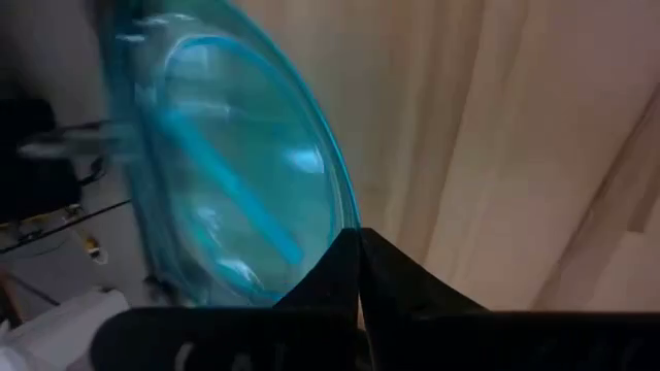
Operator: I want to know how far the point at (95, 119) is from the camera. [metres]
Robot: Approximately 0.222 m.
Operator: I want to know how far the point at (391, 75) is from the camera. [metres]
Robot: Approximately 0.131 m.
Operator: I want to know how far the point at (132, 164) is from the camera. [metres]
Robot: Approximately 0.212 m.
Operator: I want to know how far the point at (86, 220) is from the camera. [metres]
Robot: Approximately 0.277 m.
Operator: I want to know how far the point at (57, 26) is from the camera. [metres]
Robot: Approximately 0.206 m.
Operator: I want to know how far the point at (170, 270) is from the camera. [metres]
Robot: Approximately 0.236 m.
